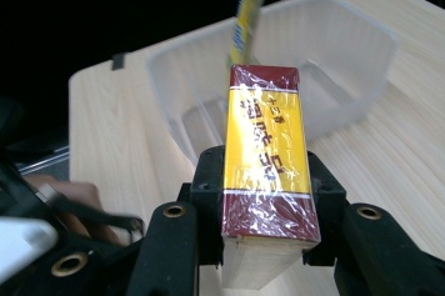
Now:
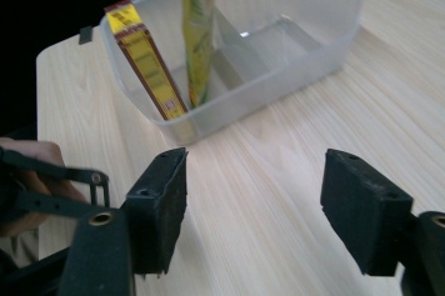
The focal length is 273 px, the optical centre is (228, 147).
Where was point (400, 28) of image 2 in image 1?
[421, 82]
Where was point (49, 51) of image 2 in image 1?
[81, 75]
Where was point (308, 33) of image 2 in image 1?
[333, 79]
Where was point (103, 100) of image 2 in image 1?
[134, 128]
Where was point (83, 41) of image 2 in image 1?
[115, 68]
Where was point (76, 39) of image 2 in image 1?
[108, 65]
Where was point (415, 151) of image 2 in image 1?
[438, 207]
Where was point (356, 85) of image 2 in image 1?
[380, 135]
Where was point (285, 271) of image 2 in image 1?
out of view
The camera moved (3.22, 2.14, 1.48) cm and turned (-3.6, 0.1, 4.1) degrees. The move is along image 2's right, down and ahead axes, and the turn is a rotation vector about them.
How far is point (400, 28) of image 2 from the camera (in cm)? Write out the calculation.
Match in image 1: (421, 82)
Lens distortion: small
With the camera's turn undone = (421, 82) rotated by (3.6, -0.1, -4.1) degrees = (418, 50)
Parallax in y = 50 - 28 = 22 px
Pixels from centre = 50 - 147 = -97 px
Depth = (focal length * move down - pixels from centre * move ahead) / parallax = (273 * 2.14 - (-97) * 1.48) / 22 = (584.22 - (-143.56)) / 22 = 727.78 / 22 = 33.1 cm
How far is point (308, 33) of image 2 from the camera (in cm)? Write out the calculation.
Match in image 1: (333, 79)
Lens distortion: small
With the camera's turn undone = (333, 79) rotated by (3.6, -0.1, -4.1) degrees = (329, 53)
Parallax in x = 329 - 308 = 21 px
Pixels from centre = 329 - 228 = 101 px
Depth = (focal length * move right - pixels from centre * move ahead) / parallax = (273 * 3.22 - 101 * 1.48) / 21 = (879.06 - 149.48) / 21 = 729.58 / 21 = 34.7 cm
